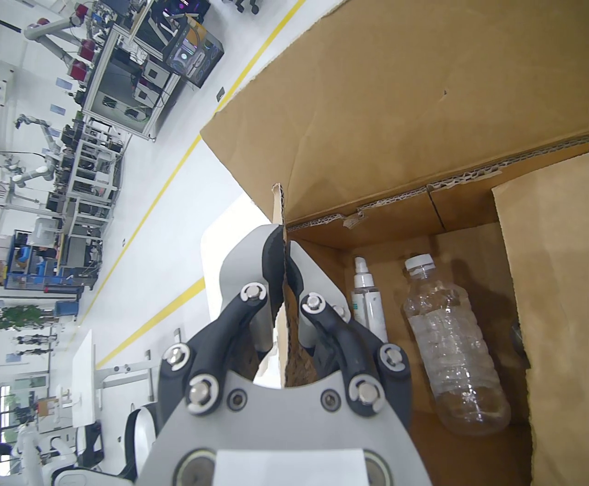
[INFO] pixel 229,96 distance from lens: 191.3 centimetres
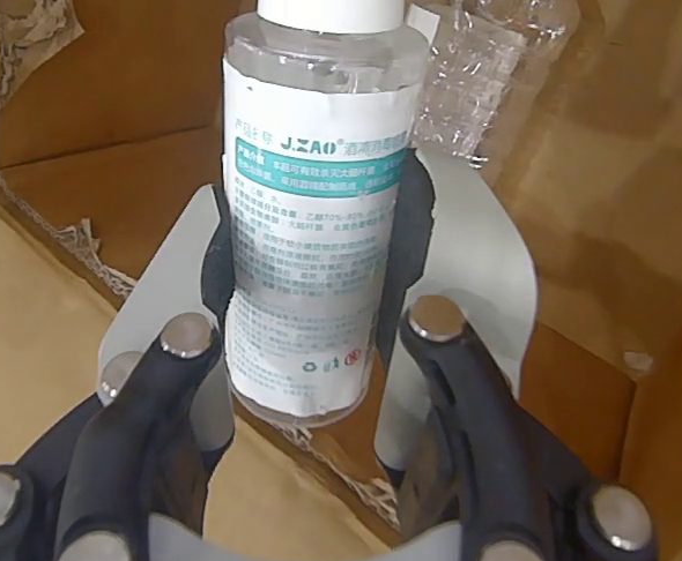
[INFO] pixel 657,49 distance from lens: 22.2 centimetres
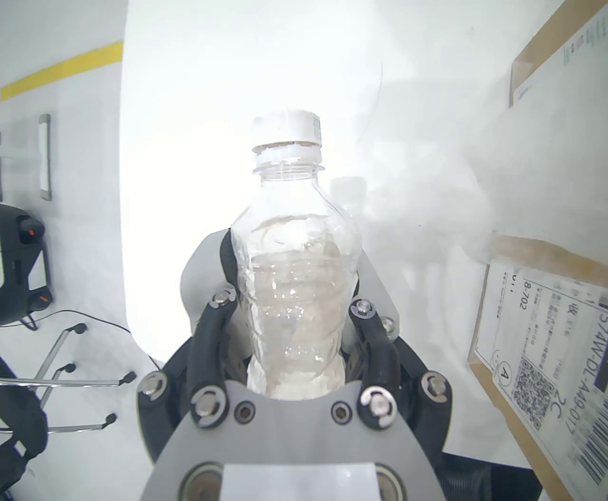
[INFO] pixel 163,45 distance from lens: 21.9 centimetres
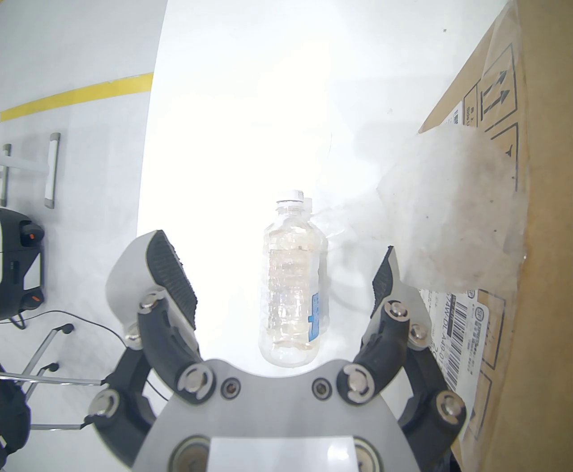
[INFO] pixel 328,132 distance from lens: 24.9 centimetres
